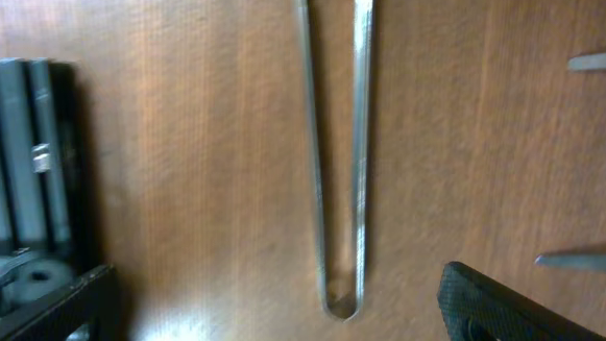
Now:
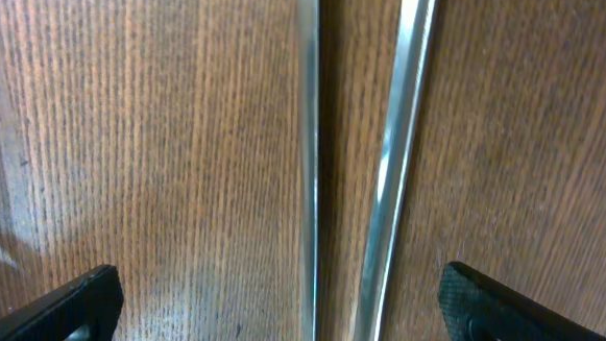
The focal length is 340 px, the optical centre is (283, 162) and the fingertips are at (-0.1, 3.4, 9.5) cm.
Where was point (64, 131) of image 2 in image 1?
[161, 116]
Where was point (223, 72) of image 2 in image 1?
[254, 74]
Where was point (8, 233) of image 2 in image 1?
[122, 185]
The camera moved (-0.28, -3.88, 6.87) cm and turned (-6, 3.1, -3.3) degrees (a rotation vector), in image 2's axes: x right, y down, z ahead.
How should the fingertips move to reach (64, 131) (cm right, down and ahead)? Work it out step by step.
Same point in image 1: (161, 116)
Lens distortion: small
Without the rotation = (161, 116) rotated by (6, -3.1, 3.3) degrees = (141, 70)
Shift in x = 141 − 64 = 77 px
Pixels from centre = 141 − 283 = -142 px
Depth = (focal length × move right − pixels from centre × move ahead) / shift = (340 × (-0.28) − (-142) × 6.87) / 77 = (-95.2 − (-975.54)) / 77 = 880.34 / 77 = 11.4 cm
Right of the camera = (x − centre x) × depth / focal length = (64 − 283) × 11.4 / 340 = -7.3 cm
Down from the camera = (y − centre y) × depth / focal length = (131 − 162) × 11.4 / 340 = -1.0 cm
From the fingertips = (right, down, depth) − fingertips = (-7.3, -1.0, 11.4) − (-0.1, 3.4, 9.5) = (-7.2, -4.4, 1.9) cm
Between the fingers? no
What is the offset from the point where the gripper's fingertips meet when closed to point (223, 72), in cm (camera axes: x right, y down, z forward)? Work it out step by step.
Same point in image 1: (254, 74)
Lens distortion: small
Without the rotation = (254, 74) rotated by (6, -3.1, 3.3) degrees = (240, 32)
Shift in y = 32 − 72 = -40 px
Pixels from centre = 32 − 162 = -130 px
Depth = (focal length × move down − pixels from centre × move ahead) / shift = (340 × (-3.88) − (-130) × 6.87) / (-40) = (-1319.2 − (-893.1)) / (-40) = -426.1 / (-40) = 10.7 cm
Right of the camera = (x − centre x) × depth / focal length = (223 − 283) × 10.7 / 340 = -1.9 cm
Down from the camera = (y − centre y) × depth / focal length = (72 − 162) × 10.7 / 340 = -2.8 cm
From the fingertips = (right, down, depth) − fingertips = (-1.9, -2.8, 10.7) − (-0.1, 3.4, 9.5) = (-1.8, -6.2, 1.2) cm
Between the fingers? no
